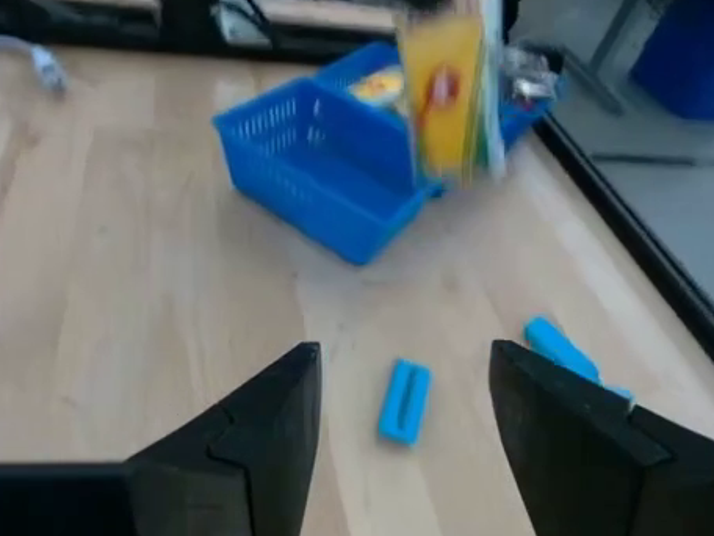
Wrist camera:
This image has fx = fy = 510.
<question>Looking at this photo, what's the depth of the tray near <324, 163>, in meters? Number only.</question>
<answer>0.443</answer>
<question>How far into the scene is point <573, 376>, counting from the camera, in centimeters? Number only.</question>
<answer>8.5</answer>
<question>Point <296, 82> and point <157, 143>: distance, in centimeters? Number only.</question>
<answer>12.6</answer>
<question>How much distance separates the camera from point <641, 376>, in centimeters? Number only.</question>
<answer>35.0</answer>
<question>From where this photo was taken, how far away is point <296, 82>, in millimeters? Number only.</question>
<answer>417</answer>
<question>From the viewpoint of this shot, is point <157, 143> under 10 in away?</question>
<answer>No</answer>
